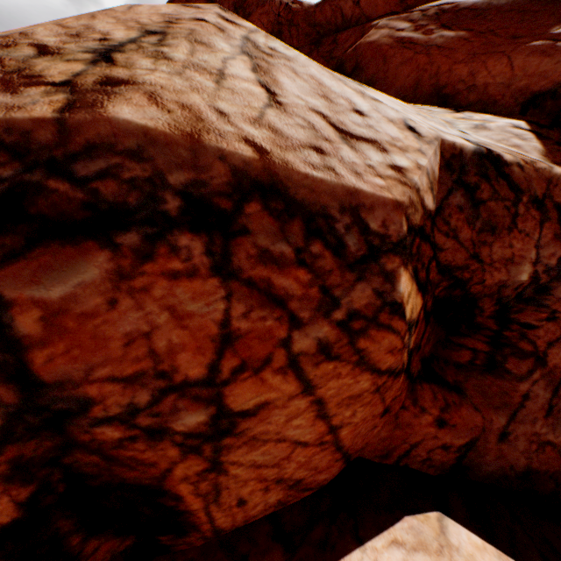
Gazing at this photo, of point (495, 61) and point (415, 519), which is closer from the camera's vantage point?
point (415, 519)

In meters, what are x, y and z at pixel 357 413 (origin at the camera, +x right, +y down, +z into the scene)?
(0.98, 1.69, 3.57)

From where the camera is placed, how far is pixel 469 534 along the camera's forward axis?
11.9 ft

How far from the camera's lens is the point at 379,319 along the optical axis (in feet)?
10.5

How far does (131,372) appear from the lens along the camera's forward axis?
8.35ft

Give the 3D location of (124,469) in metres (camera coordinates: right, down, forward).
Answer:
(-1.60, 1.94, 2.88)

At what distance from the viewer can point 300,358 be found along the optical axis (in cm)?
298

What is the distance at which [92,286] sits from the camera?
7.94ft

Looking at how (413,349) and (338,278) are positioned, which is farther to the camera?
(413,349)

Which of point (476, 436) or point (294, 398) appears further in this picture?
point (476, 436)

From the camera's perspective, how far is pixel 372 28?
10.5 meters

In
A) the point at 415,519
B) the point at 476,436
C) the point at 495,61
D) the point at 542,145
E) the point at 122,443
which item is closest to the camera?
the point at 122,443

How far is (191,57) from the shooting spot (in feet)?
10.7

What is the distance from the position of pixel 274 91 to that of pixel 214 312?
2.88 metres

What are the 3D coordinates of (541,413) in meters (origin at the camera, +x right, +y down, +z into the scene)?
(4.30, 2.19, 4.62)

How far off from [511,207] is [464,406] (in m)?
3.49

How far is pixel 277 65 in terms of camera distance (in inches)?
156

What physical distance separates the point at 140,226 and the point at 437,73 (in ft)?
33.1

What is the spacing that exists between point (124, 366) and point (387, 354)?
109 inches

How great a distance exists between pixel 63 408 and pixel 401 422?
14.4 feet

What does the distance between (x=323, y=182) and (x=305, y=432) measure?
2.90 meters

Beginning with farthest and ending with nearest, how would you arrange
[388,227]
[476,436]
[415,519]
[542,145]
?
[542,145], [476,436], [415,519], [388,227]

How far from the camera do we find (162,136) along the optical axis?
2502 mm
